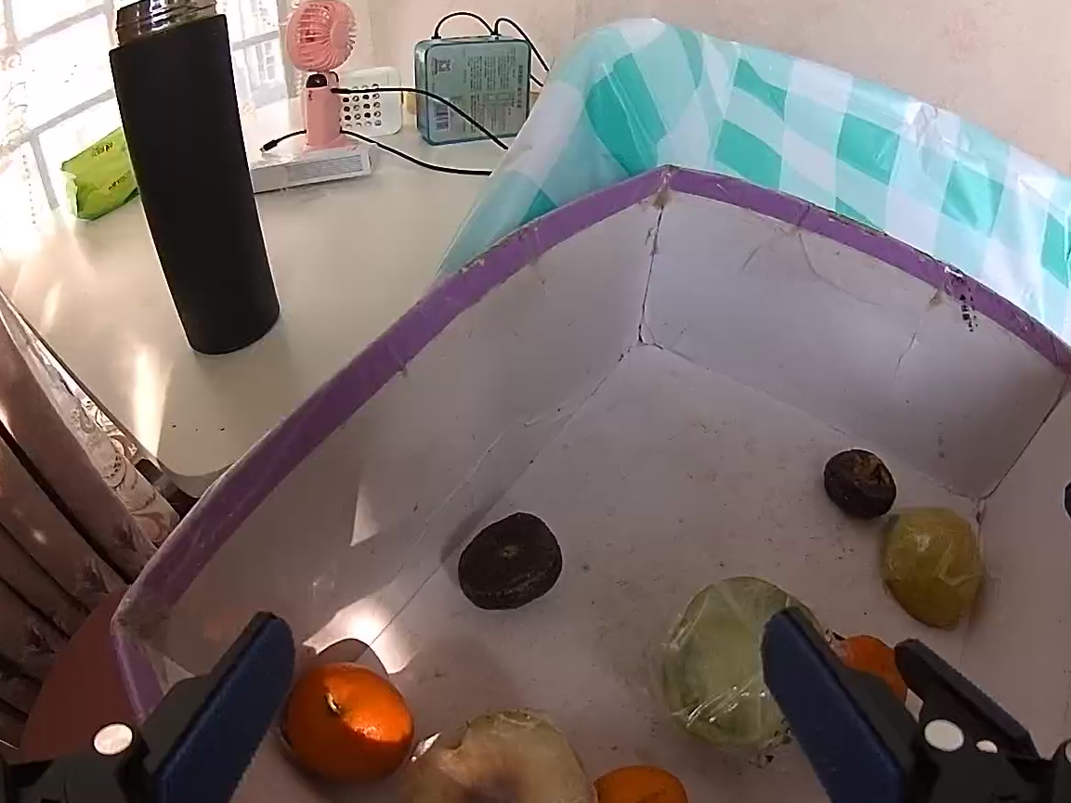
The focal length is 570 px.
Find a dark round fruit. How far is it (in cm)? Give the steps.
Location: (514, 561)
Edges: (461, 587), (555, 540)
Apparent span = sqrt((555 - 461)^2 + (587 - 540)^2) = 105 px
Real span: about 4.2 cm
Distance = focal length * real span / apparent span = 570 * 4.2 / 105 = 22.8 cm
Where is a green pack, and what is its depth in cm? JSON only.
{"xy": [101, 179], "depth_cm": 48.0}
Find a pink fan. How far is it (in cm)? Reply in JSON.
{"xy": [323, 24], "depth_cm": 44.0}
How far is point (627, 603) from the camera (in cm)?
23.5
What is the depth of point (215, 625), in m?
0.133
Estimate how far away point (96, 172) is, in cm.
47.3
